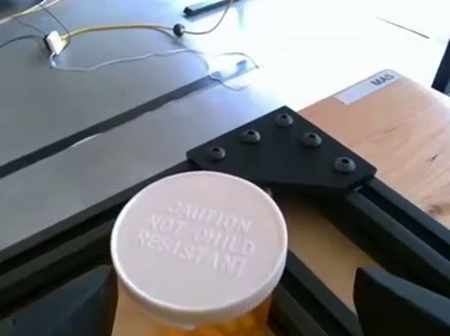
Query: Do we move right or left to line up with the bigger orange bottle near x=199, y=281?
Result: left
